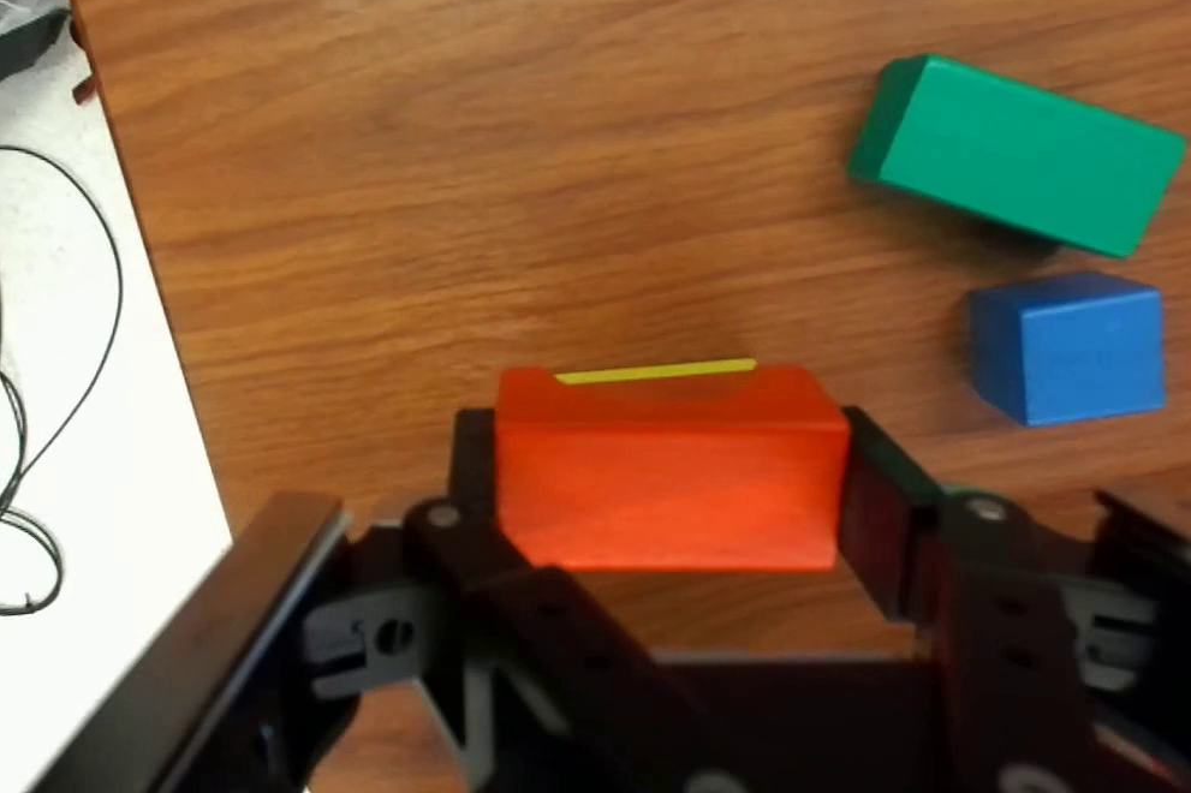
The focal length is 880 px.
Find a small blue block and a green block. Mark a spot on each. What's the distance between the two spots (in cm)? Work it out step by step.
Small blue block: at (1065, 328), depth ≈ 20.4 cm
Green block: at (1038, 160), depth ≈ 19.6 cm
Offset across the image ≈ 3.9 cm
Depth offset = 20.4 − 19.6 = 0.8 cm
Distance = √(offset across the image² + depth offset²) = √(3.9² + 0.8²) = 4.0 cm
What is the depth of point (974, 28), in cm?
21.8
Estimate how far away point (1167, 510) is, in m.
0.117
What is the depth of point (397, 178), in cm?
24.0
